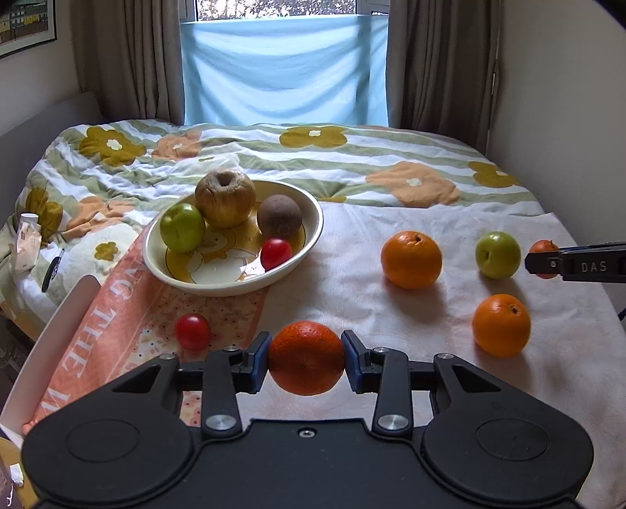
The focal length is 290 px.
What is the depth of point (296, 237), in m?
0.314
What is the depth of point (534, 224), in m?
0.356
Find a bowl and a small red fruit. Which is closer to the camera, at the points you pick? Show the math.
Bowl: pixel (225, 287), depth ≈ 23.4 cm
Small red fruit: pixel (277, 251), depth ≈ 27.4 cm
Comparison: 23.4 < 27.4
Closer: bowl
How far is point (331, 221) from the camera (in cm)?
35.4
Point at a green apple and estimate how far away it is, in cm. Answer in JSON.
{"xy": [499, 255], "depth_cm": 25.6}
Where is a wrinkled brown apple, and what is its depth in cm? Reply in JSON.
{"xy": [225, 193], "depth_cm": 30.0}
